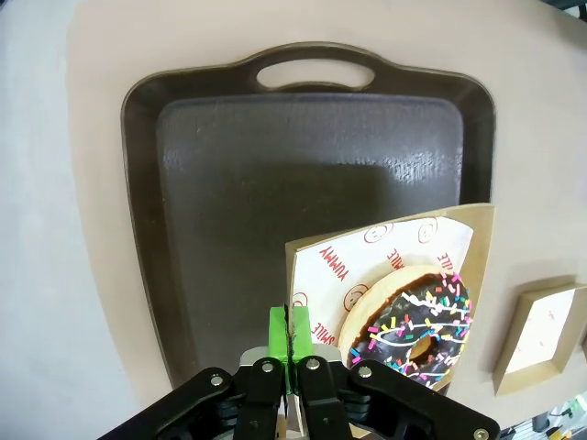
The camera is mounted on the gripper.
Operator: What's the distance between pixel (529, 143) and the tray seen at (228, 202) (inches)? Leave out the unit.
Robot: 11.2
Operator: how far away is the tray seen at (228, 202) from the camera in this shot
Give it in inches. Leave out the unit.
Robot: 10.3
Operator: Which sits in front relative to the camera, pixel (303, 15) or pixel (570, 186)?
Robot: pixel (303, 15)
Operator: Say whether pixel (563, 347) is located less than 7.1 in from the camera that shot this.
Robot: no
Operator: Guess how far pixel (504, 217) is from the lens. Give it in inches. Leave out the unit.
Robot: 10.9
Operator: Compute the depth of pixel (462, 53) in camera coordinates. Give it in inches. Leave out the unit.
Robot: 9.1
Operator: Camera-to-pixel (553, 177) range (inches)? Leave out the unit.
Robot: 10.5
